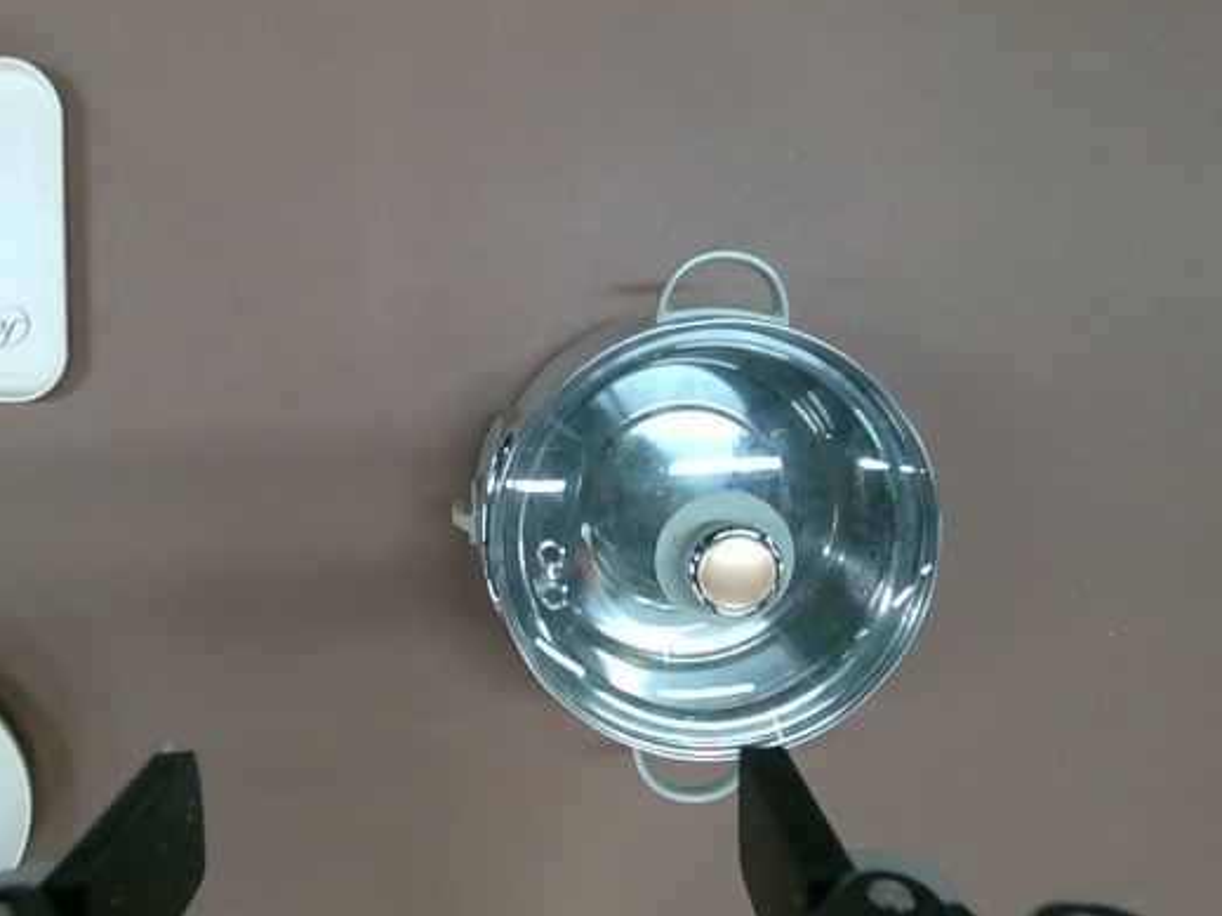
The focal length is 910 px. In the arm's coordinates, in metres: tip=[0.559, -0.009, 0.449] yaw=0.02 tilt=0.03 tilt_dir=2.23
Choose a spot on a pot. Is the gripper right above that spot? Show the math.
Pot: pixel (700, 512)
Where the gripper would land: (516, 481)
Error right in the picture ≈ 0.094 m
Error up in the picture ≈ -0.010 m
Picture right, in the arm's axes = (cos(yaw), sin(yaw)) = (cos(0.02), sin(0.02)) = (1.000, 0.020)
Picture up, in the arm's axes = (-sin(yaw), cos(yaw)) = (-0.020, 1.000)
Move = error right × picture right + error up × picture up = 0.094 × (1.000, 0.020) + (-0.010) × (-0.020, 1.000) = (0.094, -0.008) m
Goal = tip + move = (0.559, -0.009) + (0.094, -0.008) = (0.653, -0.017) m
Length of the move = √(0.094² + (-0.008)²) = 0.094 m
Lined up (within 0.02 m)? 0.094 ≥ 0.02, so no
